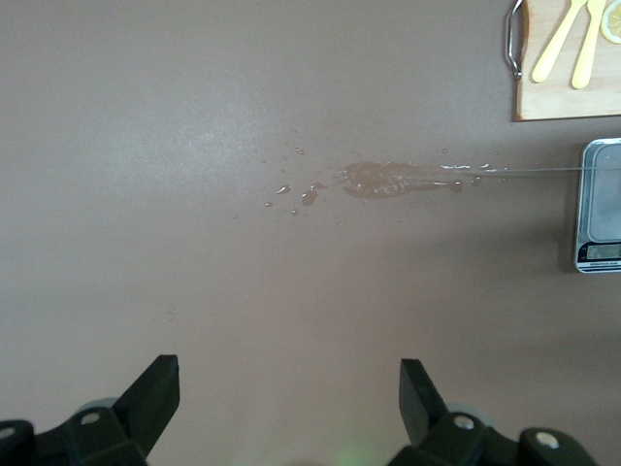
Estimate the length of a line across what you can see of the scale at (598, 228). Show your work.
Real size ~ 20.1 cm
Opposite edges: (597, 140), (597, 272)
Apparent size = 272 - 140 = 132 px
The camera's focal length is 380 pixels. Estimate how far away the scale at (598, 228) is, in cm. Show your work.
Distance = focal length * real size / apparent size = 380 * 20.1 / 132 = 57.9 cm
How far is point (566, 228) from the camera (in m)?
0.590
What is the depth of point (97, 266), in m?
0.622
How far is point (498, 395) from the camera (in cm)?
65.2
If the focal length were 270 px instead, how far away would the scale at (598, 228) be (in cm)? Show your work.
Distance = focal length * real size / apparent size = 270 * 20.1 / 132 = 41.1 cm
